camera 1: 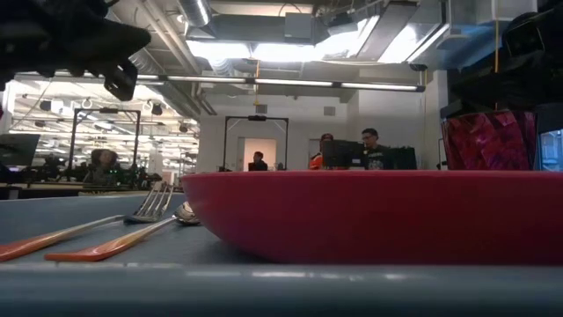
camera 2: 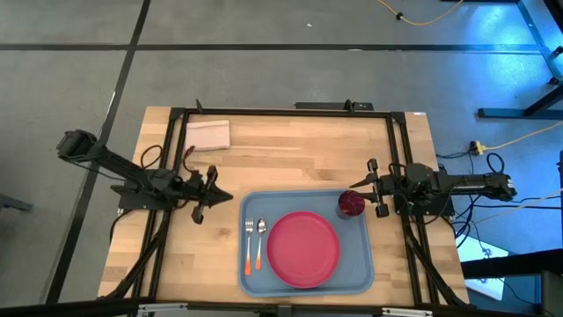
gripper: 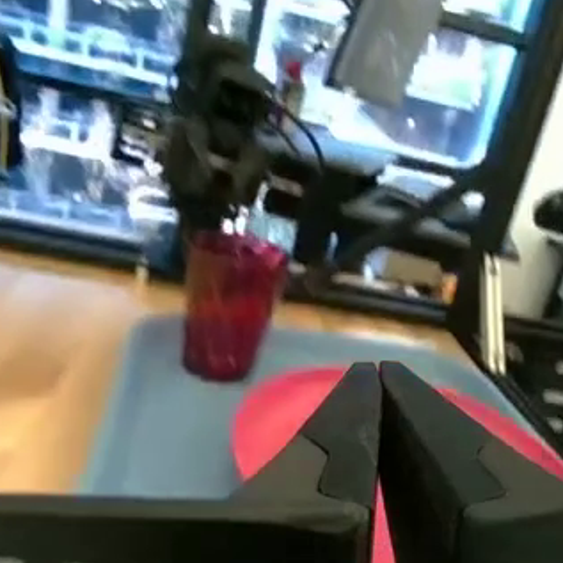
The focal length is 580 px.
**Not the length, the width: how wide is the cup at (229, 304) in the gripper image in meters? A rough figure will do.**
0.07m

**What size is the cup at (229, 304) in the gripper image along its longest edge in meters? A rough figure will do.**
0.13m

